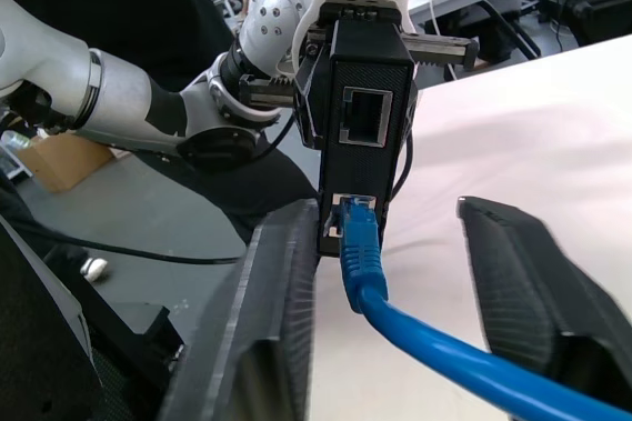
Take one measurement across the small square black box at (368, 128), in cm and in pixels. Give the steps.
Actual size ≈ 2.3 cm
Edges: (326, 125), (406, 131)
Apparent size = sqrt((406 - 326)^2 + (131 - 125)^2) = 80 px
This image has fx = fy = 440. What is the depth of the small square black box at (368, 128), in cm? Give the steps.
Depth = focal length * actual size / apparent size = 440 * 2.3 / 80 = 12.6 cm
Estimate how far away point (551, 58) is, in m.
0.519
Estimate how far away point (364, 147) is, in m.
0.129
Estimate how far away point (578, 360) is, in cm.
6.2
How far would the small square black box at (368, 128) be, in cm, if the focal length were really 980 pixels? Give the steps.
Depth = focal length * actual size / apparent size = 980 * 2.3 / 80 = 28.2 cm
